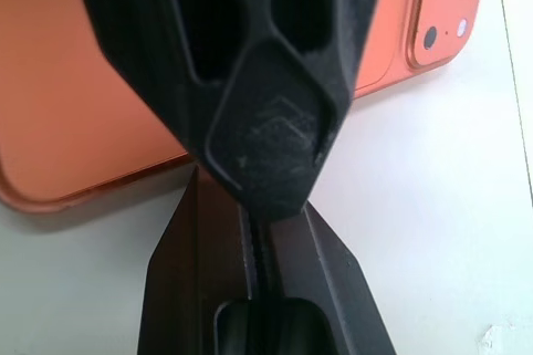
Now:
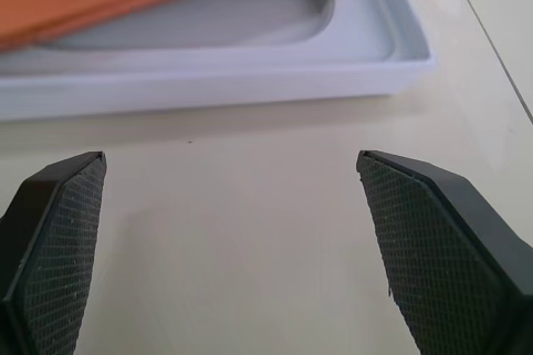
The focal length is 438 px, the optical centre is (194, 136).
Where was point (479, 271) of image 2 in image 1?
on the gripper
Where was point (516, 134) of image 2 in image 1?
out of view
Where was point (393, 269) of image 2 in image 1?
on the gripper
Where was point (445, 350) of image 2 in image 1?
on the gripper
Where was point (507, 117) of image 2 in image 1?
out of view
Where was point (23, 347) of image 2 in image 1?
on the gripper
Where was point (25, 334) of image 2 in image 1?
on the gripper
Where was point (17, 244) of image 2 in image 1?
on the gripper
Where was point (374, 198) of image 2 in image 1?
on the gripper
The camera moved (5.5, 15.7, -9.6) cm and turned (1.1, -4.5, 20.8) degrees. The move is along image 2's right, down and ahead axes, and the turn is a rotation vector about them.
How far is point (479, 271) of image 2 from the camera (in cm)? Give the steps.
Match in image 1: it moves with the camera, so can't triangulate
Estimated depth ~ 6.1 cm
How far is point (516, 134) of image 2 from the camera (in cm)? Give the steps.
Match in image 1: out of view, so can't triangulate
Estimated depth ~ 18.6 cm
